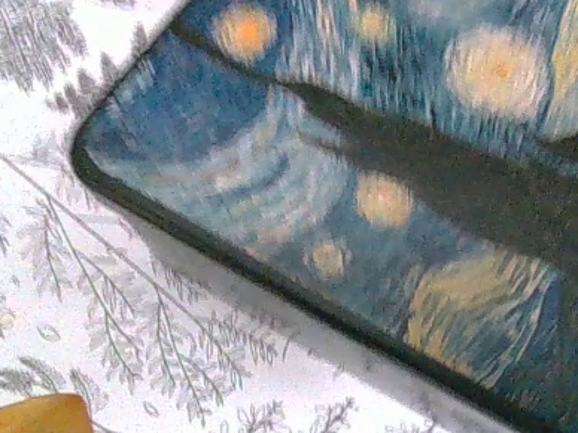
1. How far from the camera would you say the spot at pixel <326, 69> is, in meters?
The camera is 0.16m from the spot at pixel <326, 69>.
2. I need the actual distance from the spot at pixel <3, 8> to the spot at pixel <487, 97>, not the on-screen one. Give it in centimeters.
roughly 22cm
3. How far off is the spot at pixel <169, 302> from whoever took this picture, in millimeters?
Estimated at 227mm.
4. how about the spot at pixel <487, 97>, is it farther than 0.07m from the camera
yep
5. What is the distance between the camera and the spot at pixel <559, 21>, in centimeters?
17cm or so.
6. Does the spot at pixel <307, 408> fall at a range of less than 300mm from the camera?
yep
